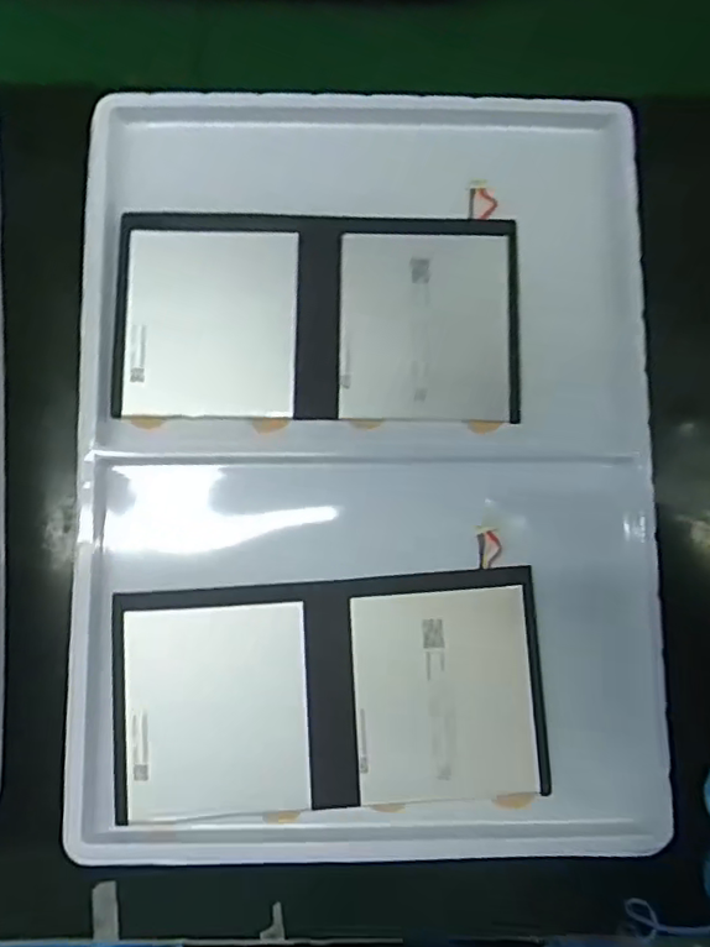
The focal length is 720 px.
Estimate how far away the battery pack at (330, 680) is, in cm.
30.1
